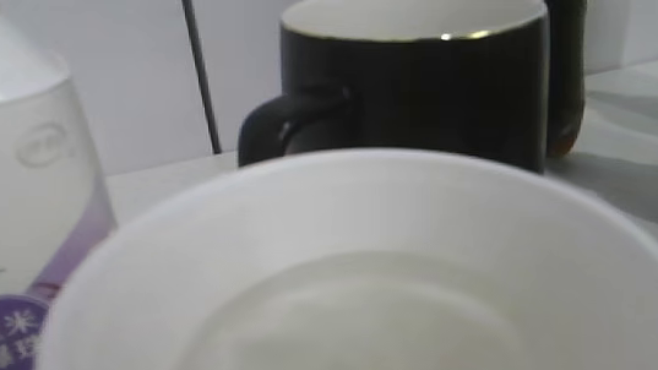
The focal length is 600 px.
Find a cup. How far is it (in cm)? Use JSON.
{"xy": [417, 74], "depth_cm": 15.6}
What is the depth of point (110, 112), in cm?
29.5
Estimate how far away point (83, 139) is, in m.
0.120
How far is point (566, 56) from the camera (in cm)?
25.9
